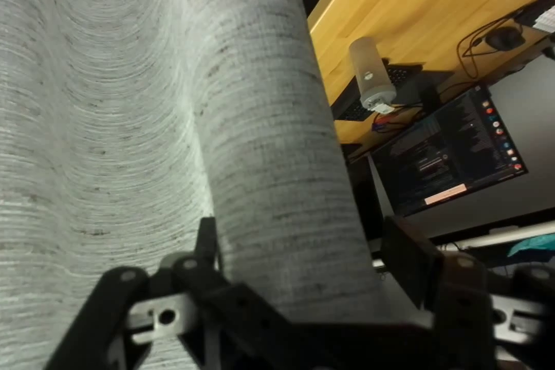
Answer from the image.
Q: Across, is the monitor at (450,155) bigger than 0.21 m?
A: Yes
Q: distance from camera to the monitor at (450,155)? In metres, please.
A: 1.30 m
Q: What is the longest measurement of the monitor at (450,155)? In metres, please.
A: 0.51 m
